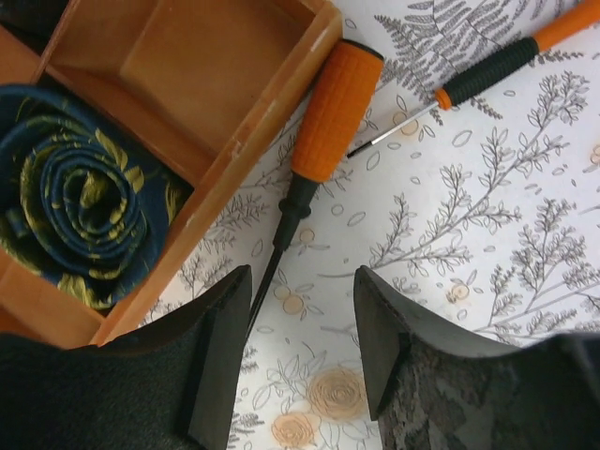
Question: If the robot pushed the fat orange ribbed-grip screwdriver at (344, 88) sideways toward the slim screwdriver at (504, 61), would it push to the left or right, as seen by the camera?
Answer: right

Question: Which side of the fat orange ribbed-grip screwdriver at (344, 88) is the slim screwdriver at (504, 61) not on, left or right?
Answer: left

